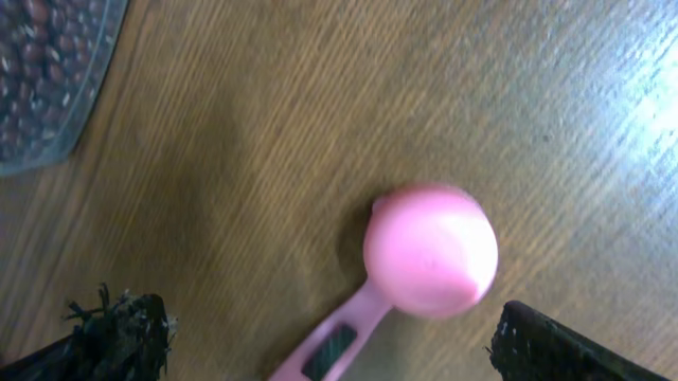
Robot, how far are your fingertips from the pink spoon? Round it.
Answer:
4 cm
